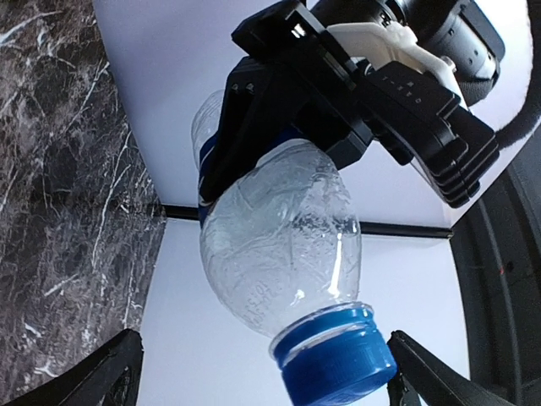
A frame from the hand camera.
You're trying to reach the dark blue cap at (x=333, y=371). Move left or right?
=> right
